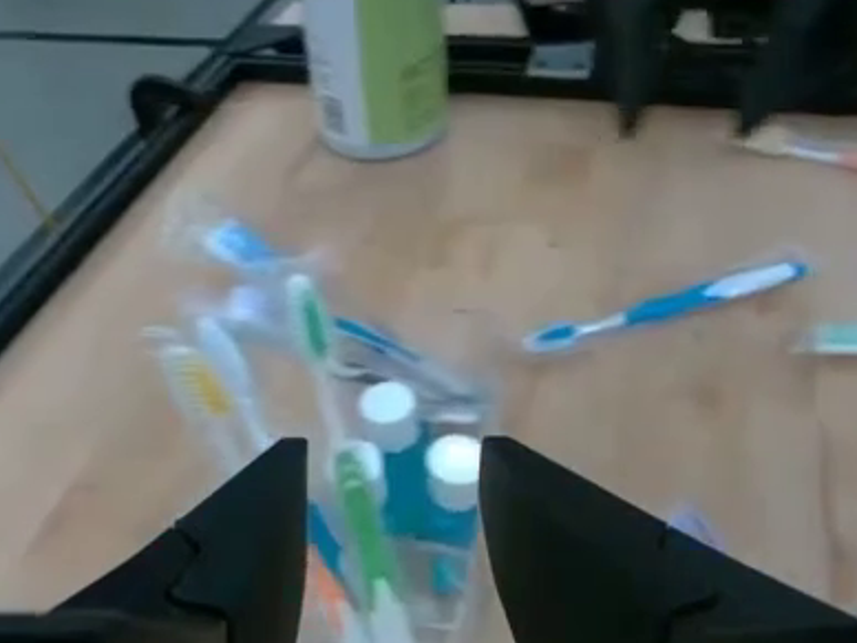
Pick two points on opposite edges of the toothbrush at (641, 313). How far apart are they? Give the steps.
Actual size ≈ 18.0 cm
Opposite edges: (524, 347), (804, 266)
Size in pixels = √((804 − 524)² + (347 − 266)²) = 291 px
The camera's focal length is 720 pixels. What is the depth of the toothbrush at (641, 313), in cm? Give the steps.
Distance = focal length × actual size ÷ size in pixels = 720 × 18.0 ÷ 291 = 44.5 cm
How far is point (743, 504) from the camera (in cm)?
33.9
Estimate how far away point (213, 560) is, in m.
0.067
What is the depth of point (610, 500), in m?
0.082
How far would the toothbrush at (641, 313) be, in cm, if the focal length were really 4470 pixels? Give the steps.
Distance = focal length × actual size ÷ size in pixels = 4470 × 18.0 ÷ 291 = 276.5 cm
